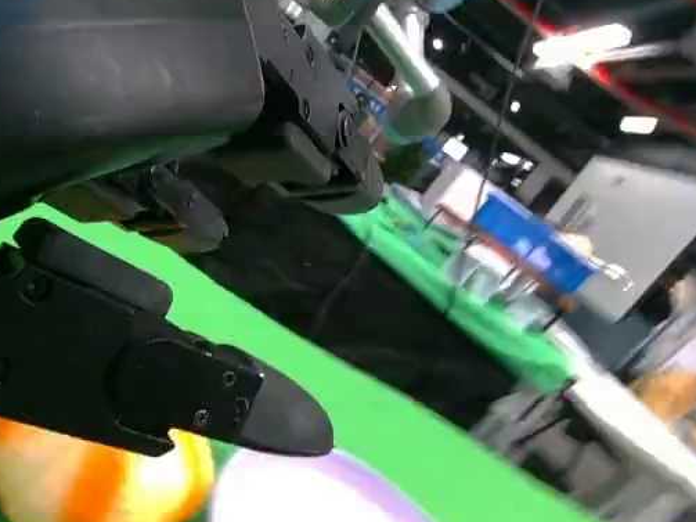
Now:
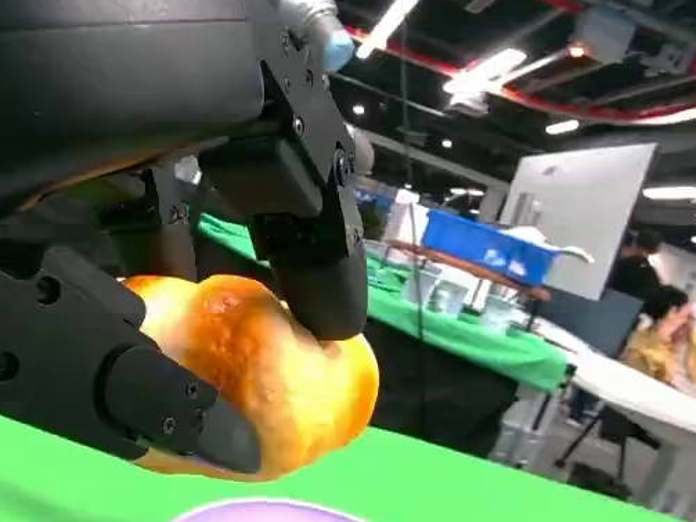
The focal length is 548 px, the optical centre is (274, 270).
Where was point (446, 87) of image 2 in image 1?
[535, 48]
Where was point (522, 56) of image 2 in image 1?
[627, 37]
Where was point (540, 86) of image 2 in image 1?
[634, 74]
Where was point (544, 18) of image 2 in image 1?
[666, 3]
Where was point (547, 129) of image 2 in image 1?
[623, 121]
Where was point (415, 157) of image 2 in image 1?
[480, 111]
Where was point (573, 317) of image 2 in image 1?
[590, 327]
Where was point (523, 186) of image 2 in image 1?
[586, 187]
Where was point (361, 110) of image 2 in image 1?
[441, 45]
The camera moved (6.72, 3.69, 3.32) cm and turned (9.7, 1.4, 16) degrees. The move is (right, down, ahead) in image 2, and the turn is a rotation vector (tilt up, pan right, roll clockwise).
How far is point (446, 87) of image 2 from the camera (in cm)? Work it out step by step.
Same point in image 1: (535, 48)
Lens distortion: small
With the camera's turn undone = (535, 48) rotated by (-9.7, -1.4, -16) degrees = (450, 95)
Disparity in y = 95 - 87 = 8 px, too small to triangulate
Estimated depth ~ 563.3 cm
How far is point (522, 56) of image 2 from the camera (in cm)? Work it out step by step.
Same point in image 1: (627, 37)
Lens distortion: small
With the camera's turn undone = (627, 37) rotated by (-9.7, -1.4, -16) degrees = (527, 64)
Disparity in y = 64 - 56 = 8 px, too small to triangulate
Estimated depth ~ 521.9 cm
